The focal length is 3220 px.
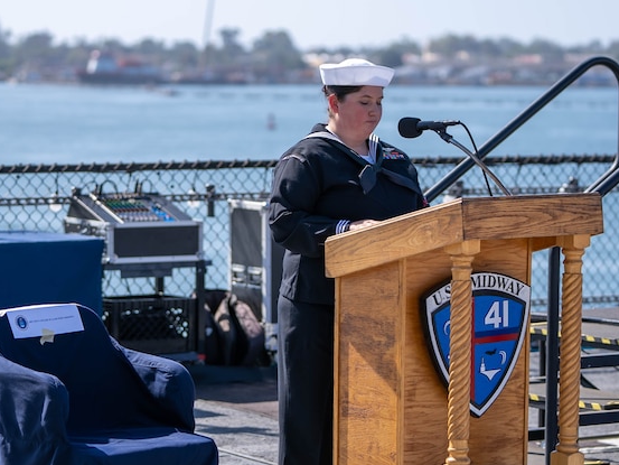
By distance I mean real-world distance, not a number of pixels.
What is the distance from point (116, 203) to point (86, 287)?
2456 mm

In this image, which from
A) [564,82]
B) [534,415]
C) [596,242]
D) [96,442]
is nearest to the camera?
[96,442]

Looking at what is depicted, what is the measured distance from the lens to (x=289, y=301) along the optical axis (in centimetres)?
1269

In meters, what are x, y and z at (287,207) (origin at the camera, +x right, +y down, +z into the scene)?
(-0.09, -0.09, 12.35)

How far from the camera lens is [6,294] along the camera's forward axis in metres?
18.6

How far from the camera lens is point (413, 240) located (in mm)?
11114

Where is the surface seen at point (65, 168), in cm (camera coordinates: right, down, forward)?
(-172, -45, 2274)

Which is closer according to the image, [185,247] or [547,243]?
[547,243]

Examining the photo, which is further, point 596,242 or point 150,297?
point 596,242

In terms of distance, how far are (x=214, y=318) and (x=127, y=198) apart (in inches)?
41.1

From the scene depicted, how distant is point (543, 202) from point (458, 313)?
56cm

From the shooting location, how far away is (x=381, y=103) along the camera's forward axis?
12.6 m

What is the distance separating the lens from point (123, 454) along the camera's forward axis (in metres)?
10.8

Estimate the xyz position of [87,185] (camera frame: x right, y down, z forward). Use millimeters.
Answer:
(-1612, -342, 23428)

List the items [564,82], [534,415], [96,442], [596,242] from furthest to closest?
[596,242], [534,415], [564,82], [96,442]

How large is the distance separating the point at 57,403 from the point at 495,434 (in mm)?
2123

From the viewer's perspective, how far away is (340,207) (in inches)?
489

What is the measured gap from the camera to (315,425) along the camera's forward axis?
1268cm

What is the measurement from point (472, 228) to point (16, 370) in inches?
63.8

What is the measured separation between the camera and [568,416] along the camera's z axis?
1203cm

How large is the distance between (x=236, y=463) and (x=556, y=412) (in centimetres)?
259

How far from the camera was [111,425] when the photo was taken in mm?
11868
